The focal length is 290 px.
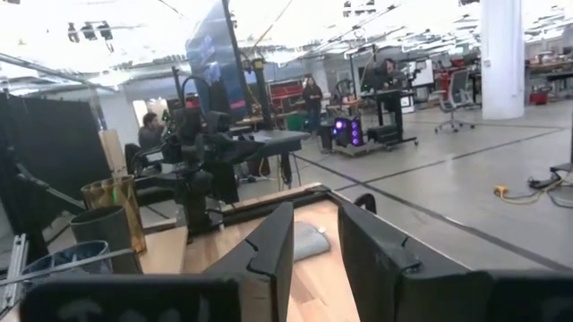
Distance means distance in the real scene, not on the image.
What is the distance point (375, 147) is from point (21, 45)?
5.773m

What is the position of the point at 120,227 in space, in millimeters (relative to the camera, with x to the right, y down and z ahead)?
(-266, 104, 461)

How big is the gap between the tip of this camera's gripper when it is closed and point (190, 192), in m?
0.683

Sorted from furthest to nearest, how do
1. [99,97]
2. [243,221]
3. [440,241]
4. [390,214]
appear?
[99,97] > [390,214] > [440,241] > [243,221]

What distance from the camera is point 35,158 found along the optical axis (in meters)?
3.344

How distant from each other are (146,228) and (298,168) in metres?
3.713

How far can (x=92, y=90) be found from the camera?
16.141 feet

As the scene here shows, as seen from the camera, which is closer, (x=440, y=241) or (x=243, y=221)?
(x=243, y=221)

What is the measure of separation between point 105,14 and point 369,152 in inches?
191.18

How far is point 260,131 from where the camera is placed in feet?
4.996

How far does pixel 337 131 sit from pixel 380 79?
112.6cm

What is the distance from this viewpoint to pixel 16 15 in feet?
14.318

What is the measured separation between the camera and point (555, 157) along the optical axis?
3221 millimetres

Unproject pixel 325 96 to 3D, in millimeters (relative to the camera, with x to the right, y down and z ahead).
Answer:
(726, -1263, 5543)

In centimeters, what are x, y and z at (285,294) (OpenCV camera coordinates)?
(-0.1, 3.7, 8.1)

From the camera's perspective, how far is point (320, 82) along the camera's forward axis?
555.0cm

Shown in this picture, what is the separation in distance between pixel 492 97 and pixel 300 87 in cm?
326.6

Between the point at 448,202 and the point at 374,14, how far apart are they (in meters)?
4.028

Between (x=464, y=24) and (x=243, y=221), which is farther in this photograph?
(x=464, y=24)

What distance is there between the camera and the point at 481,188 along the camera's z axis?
2809 mm

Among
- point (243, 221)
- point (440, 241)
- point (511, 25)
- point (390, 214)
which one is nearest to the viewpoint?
point (243, 221)

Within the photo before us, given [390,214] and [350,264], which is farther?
[390,214]

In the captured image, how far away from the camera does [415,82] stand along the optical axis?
17.098ft

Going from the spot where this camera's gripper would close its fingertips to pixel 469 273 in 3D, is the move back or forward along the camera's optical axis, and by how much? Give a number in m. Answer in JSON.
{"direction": "back", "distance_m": 0.069}

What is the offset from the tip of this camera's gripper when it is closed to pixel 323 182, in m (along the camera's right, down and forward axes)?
(0.460, 0.236, 3.667)

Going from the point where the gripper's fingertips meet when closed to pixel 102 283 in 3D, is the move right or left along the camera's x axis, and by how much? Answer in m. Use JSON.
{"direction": "left", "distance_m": 0.033}

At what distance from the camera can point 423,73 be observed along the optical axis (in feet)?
17.035
